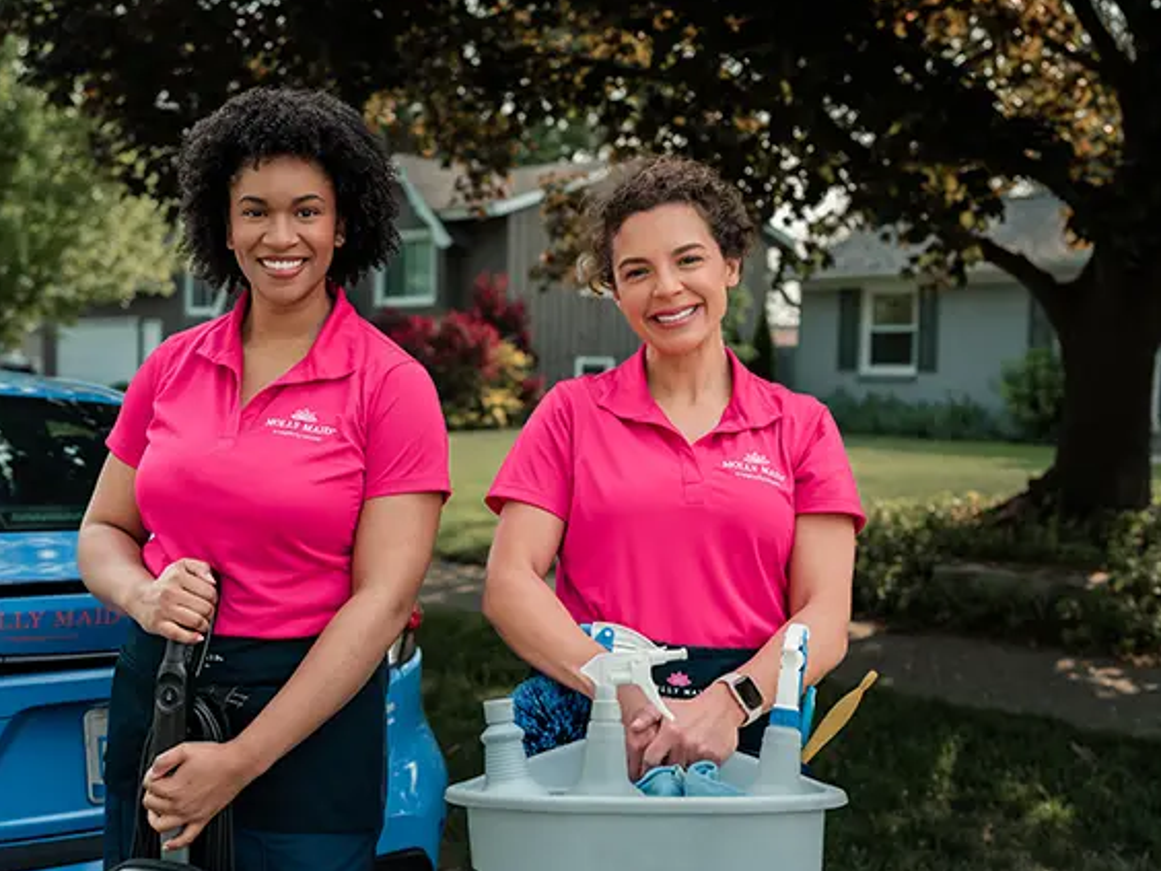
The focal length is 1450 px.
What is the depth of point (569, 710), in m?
2.256
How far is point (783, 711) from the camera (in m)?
1.874
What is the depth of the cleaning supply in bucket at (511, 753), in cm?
191.5
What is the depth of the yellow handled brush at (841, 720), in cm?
203.3
